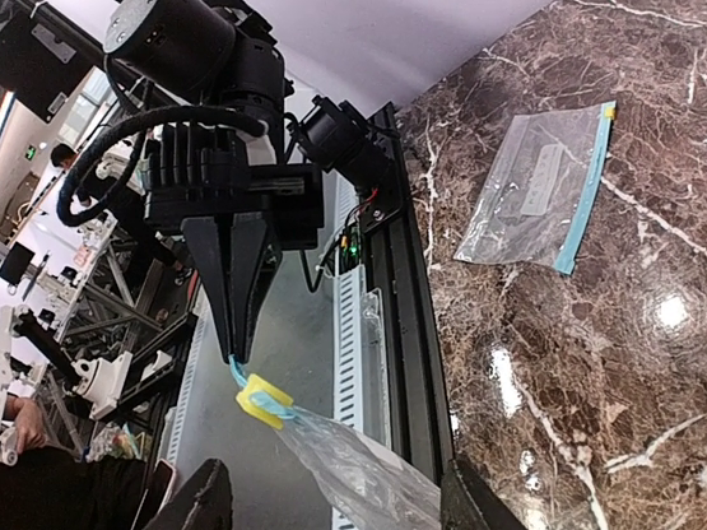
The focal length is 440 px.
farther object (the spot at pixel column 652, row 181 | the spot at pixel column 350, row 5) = the spot at pixel column 350, row 5
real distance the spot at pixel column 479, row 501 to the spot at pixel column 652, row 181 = 34.3cm
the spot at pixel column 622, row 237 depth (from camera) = 30.5cm
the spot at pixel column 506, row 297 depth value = 36.1cm
